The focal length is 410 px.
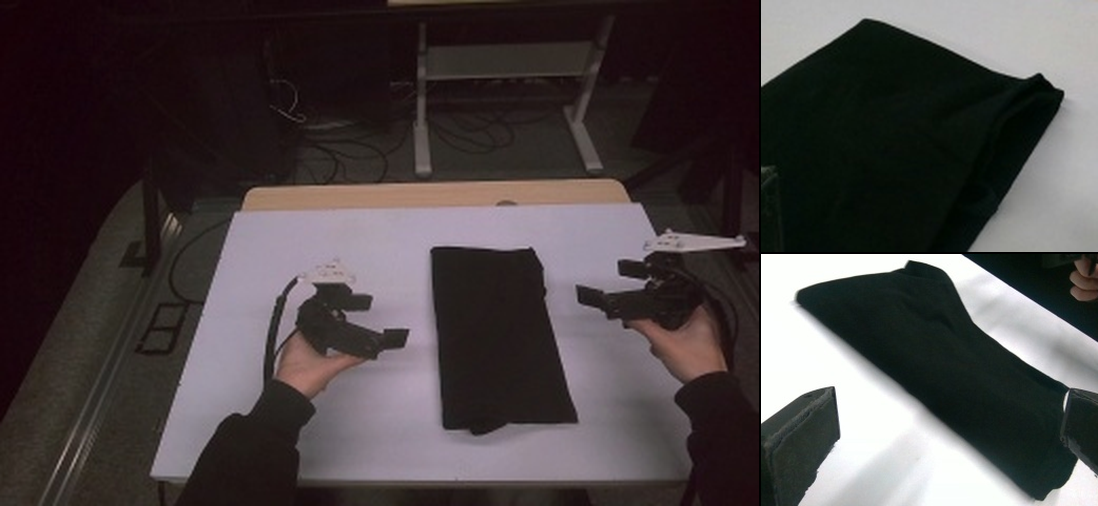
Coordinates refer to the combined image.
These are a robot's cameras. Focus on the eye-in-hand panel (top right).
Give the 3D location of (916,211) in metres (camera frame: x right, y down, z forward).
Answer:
(-0.007, 0.044, 0.208)

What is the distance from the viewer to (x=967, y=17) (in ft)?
1.15

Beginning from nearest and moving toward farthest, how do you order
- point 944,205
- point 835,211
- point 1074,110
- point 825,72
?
1. point 944,205
2. point 835,211
3. point 1074,110
4. point 825,72

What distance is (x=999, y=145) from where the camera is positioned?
0.24 m

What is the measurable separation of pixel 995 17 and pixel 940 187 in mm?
191

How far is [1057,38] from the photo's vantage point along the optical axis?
311 mm

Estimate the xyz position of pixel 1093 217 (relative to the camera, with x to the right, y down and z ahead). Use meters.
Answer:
(0.086, 0.048, 0.209)

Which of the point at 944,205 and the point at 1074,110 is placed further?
the point at 1074,110

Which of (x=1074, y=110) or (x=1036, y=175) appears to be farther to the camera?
(x=1074, y=110)

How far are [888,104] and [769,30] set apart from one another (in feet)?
0.66

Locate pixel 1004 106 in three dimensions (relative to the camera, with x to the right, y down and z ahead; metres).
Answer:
(0.039, -0.010, 0.214)

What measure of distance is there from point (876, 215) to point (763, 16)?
280 mm

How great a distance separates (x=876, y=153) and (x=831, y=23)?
19.3 centimetres

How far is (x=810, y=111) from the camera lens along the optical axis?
0.872 feet

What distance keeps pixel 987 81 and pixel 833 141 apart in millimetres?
102

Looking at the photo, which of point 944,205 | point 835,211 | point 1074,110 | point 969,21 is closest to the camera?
point 944,205

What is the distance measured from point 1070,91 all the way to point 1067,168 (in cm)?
6.4

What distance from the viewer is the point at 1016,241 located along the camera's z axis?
0.21m

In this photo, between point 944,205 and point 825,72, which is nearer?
point 944,205

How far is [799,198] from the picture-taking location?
0.23 meters

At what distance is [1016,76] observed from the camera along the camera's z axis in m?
0.29

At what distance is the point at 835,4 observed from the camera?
39.9 centimetres

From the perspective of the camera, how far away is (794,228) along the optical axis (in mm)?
225
